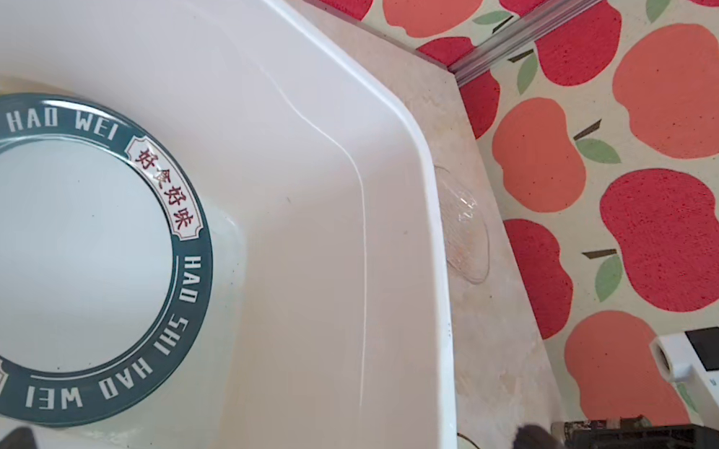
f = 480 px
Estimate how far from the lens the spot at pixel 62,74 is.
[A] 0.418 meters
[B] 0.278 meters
B
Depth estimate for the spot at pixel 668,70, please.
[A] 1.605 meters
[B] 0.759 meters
B
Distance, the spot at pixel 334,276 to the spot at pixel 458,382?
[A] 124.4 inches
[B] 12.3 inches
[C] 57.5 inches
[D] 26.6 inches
B
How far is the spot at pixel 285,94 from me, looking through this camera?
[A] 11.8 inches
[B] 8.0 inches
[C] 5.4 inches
A
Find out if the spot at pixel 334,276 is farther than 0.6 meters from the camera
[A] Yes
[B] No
B
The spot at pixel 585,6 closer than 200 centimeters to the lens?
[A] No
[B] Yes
B
